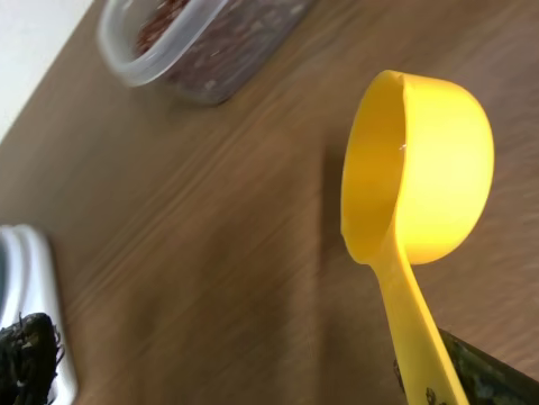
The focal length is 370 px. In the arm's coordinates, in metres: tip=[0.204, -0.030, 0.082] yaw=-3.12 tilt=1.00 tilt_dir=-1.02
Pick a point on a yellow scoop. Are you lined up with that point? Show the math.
Yellow scoop: at (419, 155)
Spot straight below the gripper: (363, 341)
Error right in the picture ≈ 0.046 m
Error up in the picture ≈ 0.052 m
Picture right, in the arm's axes = (cos(yaw), sin(yaw)) = (cos(-3.12), sin(-3.12)) = (-1.000, -0.022)
Picture up, in the arm's axes = (-sin(yaw), cos(yaw)) = (0.022, -1.000)
Move = error right × picture right + error up × picture up = 0.046 × (-1.000, -0.022) + 0.052 × (0.022, -1.000) = (-0.045, -0.053) m
Goal = tip + move = (0.204, -0.030) + (-0.045, -0.053) = (0.159, -0.083) m
Length of the move = √((-0.045)² + (-0.053)²) = 0.070 m
Lined up (within 0.02 m)? 0.070 ≥ 0.02, so no
